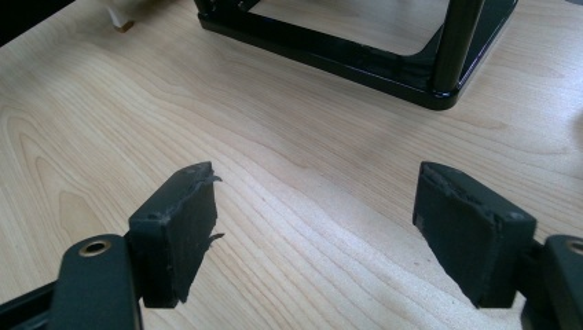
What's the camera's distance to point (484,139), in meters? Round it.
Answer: The depth is 0.18 m.
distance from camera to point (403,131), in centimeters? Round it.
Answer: It's roughly 20 cm from the lens.
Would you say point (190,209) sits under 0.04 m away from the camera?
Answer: No.
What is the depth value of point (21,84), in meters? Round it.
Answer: 0.34 m, roughly.
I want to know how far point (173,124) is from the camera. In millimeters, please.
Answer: The camera is 250 mm from point (173,124).
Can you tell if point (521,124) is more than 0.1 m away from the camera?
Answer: Yes.
